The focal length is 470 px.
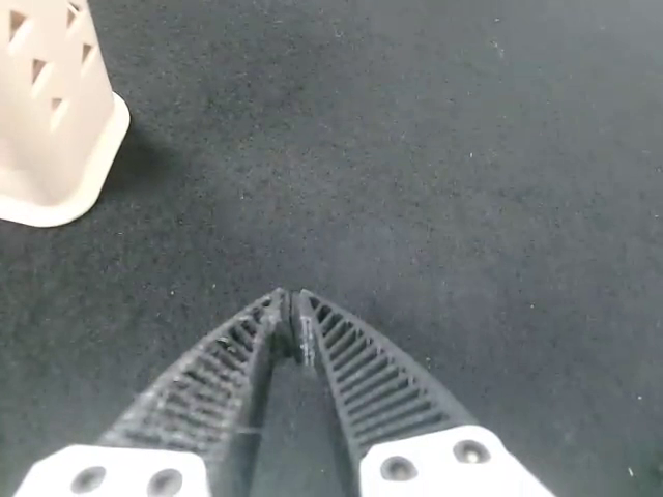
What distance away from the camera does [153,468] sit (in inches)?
2.93

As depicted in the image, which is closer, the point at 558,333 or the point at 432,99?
the point at 558,333

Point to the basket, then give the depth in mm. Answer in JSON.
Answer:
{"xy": [52, 125], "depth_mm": 164}

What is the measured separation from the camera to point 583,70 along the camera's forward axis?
0.902ft

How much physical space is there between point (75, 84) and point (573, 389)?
0.22m

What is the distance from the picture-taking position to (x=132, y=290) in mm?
179

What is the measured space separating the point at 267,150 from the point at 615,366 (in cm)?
17.4

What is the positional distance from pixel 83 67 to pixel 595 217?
0.756 ft

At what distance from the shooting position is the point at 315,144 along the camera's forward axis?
0.733ft

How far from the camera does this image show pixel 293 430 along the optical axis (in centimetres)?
16.4

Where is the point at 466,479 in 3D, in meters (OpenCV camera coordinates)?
(0.022, 0.037, 0.073)

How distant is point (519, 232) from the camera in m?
0.22

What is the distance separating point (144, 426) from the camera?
8.6 cm

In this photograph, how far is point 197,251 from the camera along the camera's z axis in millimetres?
190

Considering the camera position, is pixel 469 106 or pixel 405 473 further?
pixel 469 106

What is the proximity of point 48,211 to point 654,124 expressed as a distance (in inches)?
12.07

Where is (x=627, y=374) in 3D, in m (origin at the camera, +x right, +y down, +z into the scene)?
(0.122, 0.053, 0.191)

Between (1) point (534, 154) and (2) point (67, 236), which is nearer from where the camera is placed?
(2) point (67, 236)
